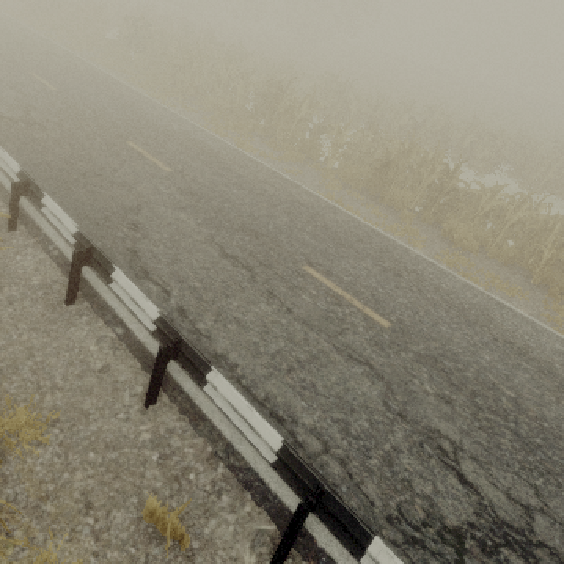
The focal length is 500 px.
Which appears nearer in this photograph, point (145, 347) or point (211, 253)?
point (145, 347)

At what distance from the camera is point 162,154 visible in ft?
38.8

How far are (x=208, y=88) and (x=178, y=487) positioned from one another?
58.6 feet

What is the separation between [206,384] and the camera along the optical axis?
5.56m

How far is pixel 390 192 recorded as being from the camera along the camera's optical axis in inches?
566

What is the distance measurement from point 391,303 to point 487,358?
160cm

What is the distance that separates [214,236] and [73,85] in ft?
30.6

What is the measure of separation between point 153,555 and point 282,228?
6.76 metres

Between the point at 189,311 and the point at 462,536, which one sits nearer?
the point at 462,536

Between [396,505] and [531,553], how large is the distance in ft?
4.39

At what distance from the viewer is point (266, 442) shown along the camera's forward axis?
5.06 metres

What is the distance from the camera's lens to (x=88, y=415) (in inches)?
218

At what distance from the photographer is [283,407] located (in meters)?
6.38

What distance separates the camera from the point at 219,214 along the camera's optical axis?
10.0m

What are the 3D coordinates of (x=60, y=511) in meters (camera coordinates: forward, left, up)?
(4.64, 2.01, -2.02)

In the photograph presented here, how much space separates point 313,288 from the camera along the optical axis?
8.79m

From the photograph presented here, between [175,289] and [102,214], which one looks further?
[102,214]

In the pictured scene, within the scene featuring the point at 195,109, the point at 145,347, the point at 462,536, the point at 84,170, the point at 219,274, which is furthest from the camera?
the point at 195,109

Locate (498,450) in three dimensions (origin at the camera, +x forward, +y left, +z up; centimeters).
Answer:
(702, -254, -194)

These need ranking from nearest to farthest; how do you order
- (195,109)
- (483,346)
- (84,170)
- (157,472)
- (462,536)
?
(157,472), (462,536), (483,346), (84,170), (195,109)

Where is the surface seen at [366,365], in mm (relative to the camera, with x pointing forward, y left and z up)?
(7533, -1111, -1083)

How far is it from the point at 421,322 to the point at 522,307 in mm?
3621

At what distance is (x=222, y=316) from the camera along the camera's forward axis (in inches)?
291
